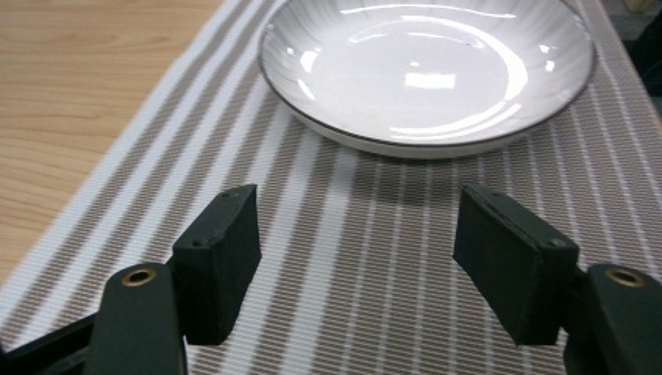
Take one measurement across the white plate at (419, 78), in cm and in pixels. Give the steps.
Real size ≈ 15.7 cm
Edge pixels: (267, 78), (587, 78)
Apparent size = 587 - 267 = 320 px
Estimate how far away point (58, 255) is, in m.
0.165
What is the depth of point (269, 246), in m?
0.157
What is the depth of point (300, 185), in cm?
17.6
